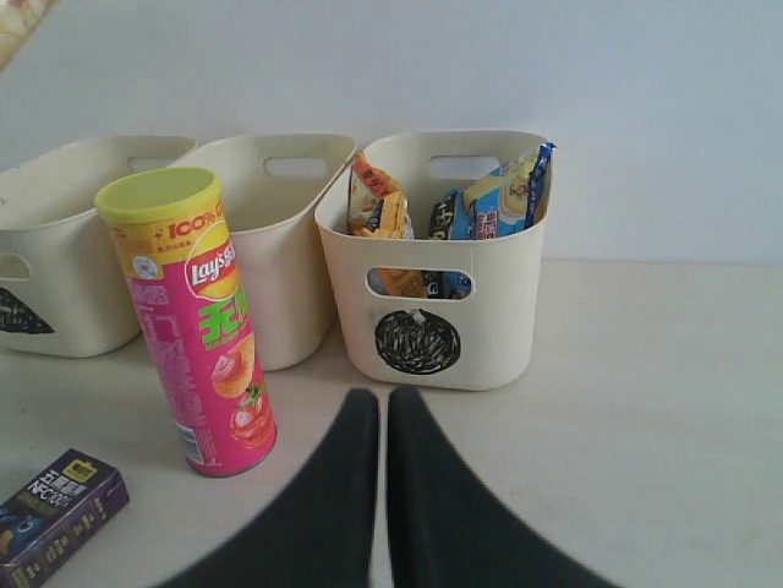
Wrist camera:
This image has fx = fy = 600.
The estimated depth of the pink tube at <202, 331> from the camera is 37.5 cm.
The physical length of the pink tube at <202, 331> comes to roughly 21.8 cm.
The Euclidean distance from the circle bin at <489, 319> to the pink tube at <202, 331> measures 20.0 cm.
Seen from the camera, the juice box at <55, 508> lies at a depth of 38.5 cm.
